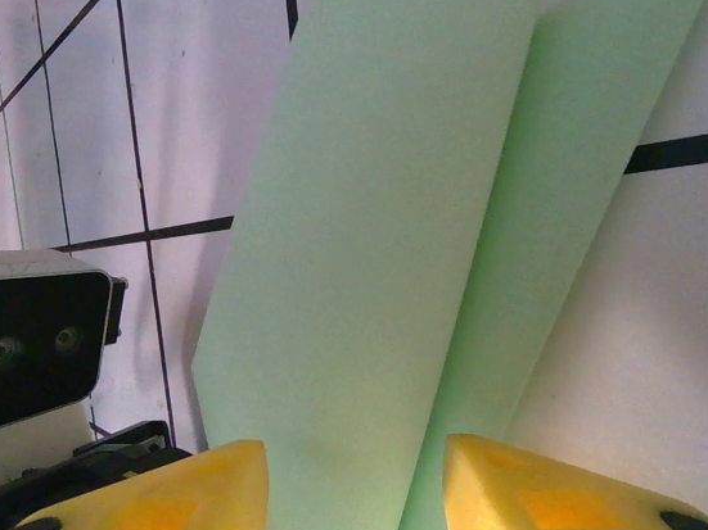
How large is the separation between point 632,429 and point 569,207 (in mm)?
38

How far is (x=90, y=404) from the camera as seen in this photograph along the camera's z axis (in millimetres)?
276

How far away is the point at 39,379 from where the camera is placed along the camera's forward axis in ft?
0.450

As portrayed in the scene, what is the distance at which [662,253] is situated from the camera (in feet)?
0.252

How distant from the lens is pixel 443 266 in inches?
3.72

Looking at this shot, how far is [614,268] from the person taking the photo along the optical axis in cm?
8.2

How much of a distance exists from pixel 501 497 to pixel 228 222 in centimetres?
11.7

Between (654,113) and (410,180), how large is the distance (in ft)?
0.133

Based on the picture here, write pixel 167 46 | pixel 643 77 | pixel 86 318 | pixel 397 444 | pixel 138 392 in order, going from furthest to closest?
pixel 138 392 > pixel 167 46 > pixel 86 318 > pixel 397 444 > pixel 643 77

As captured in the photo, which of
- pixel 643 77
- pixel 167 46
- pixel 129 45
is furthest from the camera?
pixel 129 45

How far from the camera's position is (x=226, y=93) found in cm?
15.1

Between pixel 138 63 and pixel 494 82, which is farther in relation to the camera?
pixel 138 63

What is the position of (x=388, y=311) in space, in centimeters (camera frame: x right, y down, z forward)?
(0.7, 0.9, 10.4)

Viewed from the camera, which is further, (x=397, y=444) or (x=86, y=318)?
(x=86, y=318)

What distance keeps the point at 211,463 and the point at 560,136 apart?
78mm

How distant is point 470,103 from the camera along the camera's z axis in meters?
0.090

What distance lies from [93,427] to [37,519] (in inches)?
9.62

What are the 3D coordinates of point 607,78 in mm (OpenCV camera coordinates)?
(39, -29, 80)

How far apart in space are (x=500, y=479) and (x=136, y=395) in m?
0.198

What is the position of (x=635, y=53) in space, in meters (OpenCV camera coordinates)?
(0.042, -0.032, 0.077)

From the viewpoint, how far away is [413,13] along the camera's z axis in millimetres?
98

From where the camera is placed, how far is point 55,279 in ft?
0.438

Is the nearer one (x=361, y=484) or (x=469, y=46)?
(x=469, y=46)
